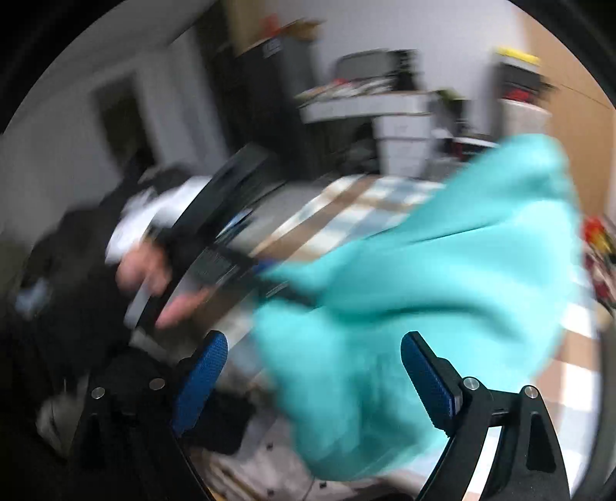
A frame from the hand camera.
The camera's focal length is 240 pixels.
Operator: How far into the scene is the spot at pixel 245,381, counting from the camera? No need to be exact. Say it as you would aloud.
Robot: twenty-six centimetres
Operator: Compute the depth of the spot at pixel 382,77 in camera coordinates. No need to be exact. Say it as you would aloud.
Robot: one hundred twenty-five centimetres
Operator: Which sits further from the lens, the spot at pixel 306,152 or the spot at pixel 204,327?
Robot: the spot at pixel 306,152
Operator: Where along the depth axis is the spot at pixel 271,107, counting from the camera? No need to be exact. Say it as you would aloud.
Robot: one hundred seventy-one centimetres
